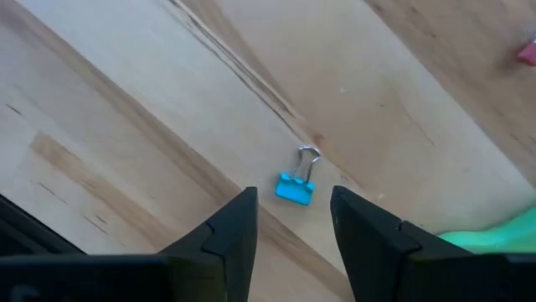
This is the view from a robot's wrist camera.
Q: fingertips—the small blue binder clip located at 295,189 distance? Give it in mm.
A: 14
Q: Say whether the arm needs to shift left or right to align with the green scissors handle located at 502,235.
A: right
Q: Operator here: in the gripper camera, should I jog up or down to aim at the green scissors handle located at 502,235?
A: down
